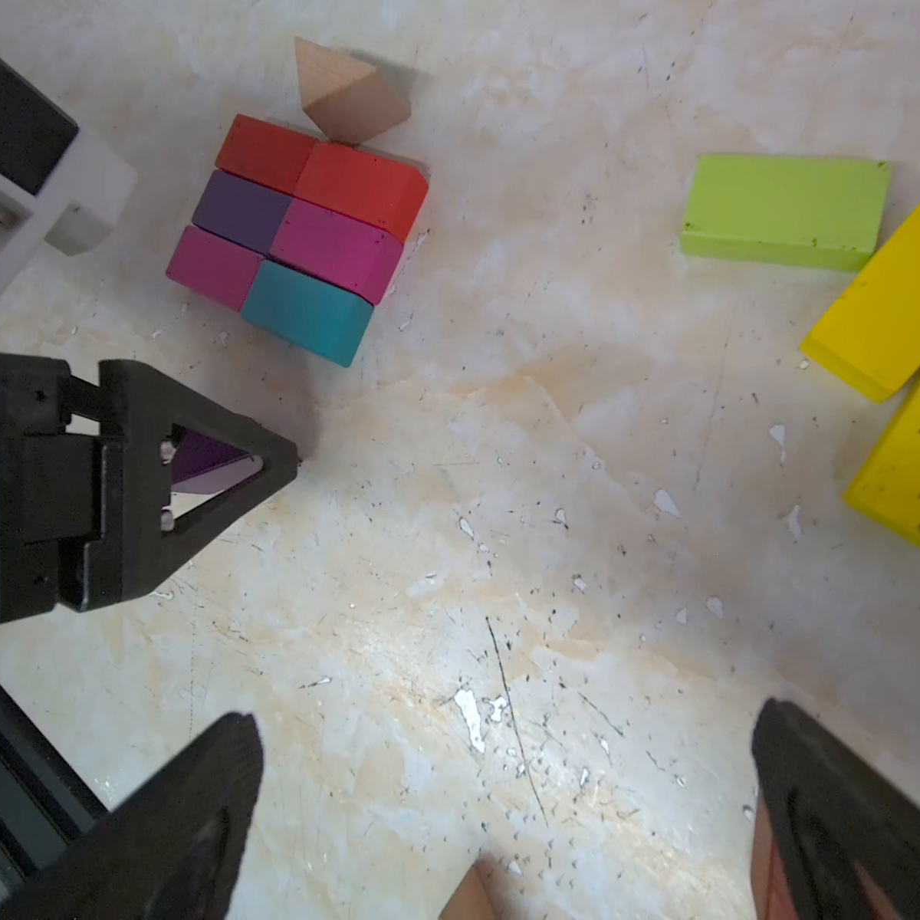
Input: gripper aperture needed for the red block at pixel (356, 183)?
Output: 2.8 centimeters
